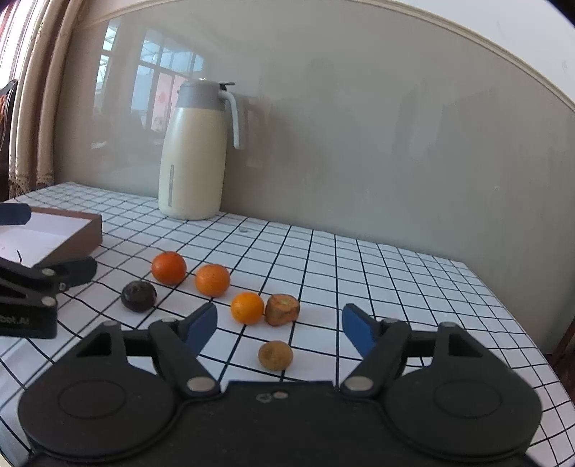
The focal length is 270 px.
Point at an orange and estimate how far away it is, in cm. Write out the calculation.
Location: (212, 278)
Edge pixels: (194, 280), (230, 280)
Size in pixels = 230 - 194 = 36 px
Physical size ≈ 4.0 cm
Depth = focal length * physical size / size in pixels = 270 * 4.0 / 36 = 30.0 cm
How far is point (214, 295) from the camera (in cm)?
29.0
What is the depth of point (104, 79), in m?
0.536
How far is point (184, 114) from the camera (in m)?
0.436
